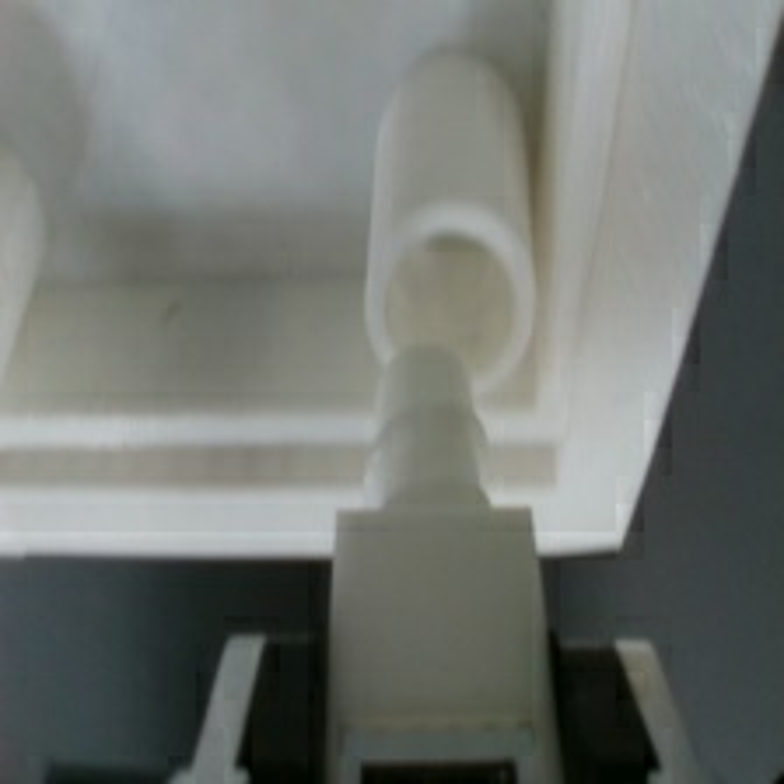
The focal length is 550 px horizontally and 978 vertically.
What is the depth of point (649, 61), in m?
0.08
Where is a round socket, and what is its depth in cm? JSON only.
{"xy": [456, 264], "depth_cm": 12.2}
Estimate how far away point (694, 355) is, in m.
0.16
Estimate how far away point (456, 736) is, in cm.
7.0
